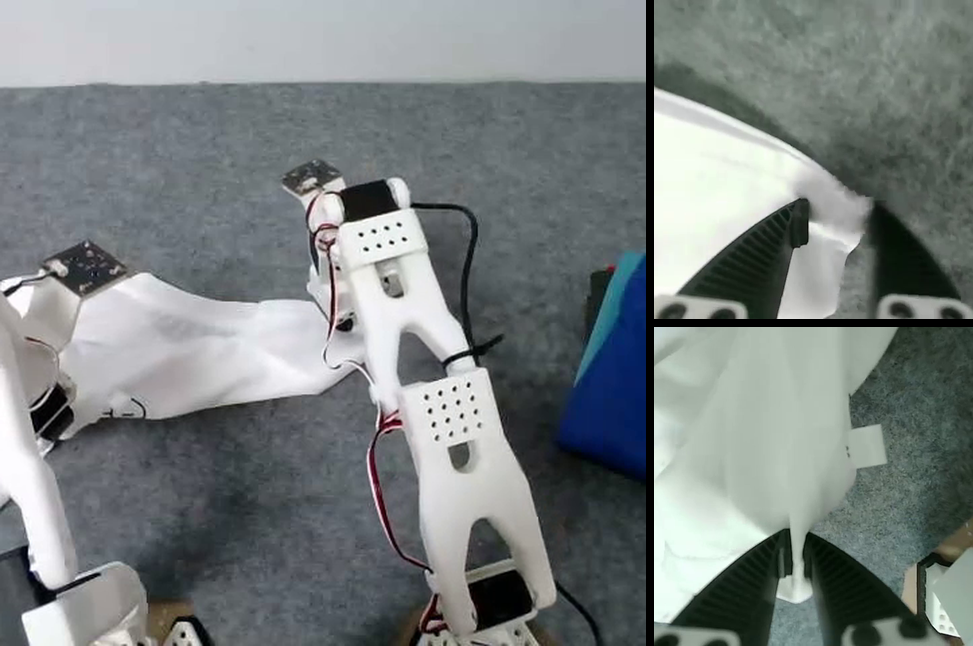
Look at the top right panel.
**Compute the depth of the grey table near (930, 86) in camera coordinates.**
9.7 cm

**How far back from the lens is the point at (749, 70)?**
9.9 cm

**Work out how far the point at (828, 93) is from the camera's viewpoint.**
10.0 cm

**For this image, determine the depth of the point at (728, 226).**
12.9 cm

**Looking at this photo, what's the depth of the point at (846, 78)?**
9.8 cm

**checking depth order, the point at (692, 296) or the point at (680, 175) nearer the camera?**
the point at (692, 296)

